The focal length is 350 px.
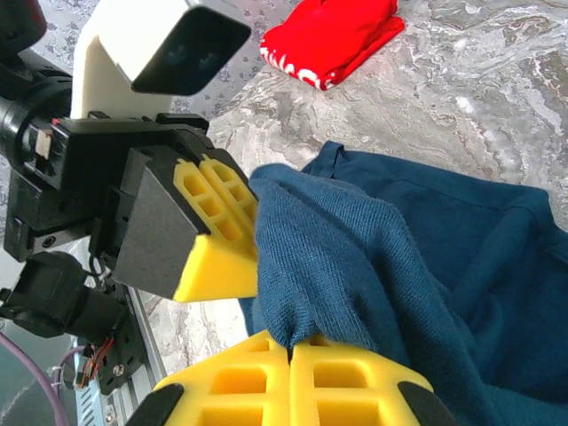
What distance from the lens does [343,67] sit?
0.516 m

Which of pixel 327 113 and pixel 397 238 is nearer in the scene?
pixel 397 238

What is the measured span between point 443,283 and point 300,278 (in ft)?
0.804

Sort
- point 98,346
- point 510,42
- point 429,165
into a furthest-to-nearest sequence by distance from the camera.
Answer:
point 98,346
point 510,42
point 429,165

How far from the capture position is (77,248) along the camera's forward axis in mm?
673

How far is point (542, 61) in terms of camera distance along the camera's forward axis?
0.355 metres

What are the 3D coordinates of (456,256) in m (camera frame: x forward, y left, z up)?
(0.288, -0.143, -0.036)

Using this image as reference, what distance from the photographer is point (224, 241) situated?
13.5 centimetres

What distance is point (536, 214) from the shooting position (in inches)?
9.98

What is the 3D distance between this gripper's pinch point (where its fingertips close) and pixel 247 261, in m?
0.051

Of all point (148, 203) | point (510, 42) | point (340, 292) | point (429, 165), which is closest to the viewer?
point (340, 292)

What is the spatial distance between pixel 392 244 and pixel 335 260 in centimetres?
1.8

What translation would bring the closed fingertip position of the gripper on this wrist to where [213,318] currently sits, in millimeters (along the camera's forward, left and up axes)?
(306, 84, -86)

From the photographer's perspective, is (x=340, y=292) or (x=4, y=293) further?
(x=4, y=293)

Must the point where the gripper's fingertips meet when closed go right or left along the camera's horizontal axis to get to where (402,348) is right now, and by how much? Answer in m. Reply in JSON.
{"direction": "right", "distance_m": 0.028}

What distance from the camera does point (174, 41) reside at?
4.79 inches

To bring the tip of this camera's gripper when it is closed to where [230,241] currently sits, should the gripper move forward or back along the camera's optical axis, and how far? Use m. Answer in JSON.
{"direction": "forward", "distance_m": 0.045}

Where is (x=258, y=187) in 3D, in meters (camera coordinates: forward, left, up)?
(0.105, 0.008, 0.008)

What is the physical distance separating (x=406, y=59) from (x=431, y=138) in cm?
16.2

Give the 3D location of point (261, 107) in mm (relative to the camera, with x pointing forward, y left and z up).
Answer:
(608, 42, 185)

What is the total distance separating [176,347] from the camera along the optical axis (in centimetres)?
40.5

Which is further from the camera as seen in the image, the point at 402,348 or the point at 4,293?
the point at 4,293

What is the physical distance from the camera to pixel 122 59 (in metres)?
0.126

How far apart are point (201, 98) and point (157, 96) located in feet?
1.946

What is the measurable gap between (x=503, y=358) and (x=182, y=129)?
244mm

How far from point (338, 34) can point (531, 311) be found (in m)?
0.455

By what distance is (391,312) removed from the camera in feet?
0.272
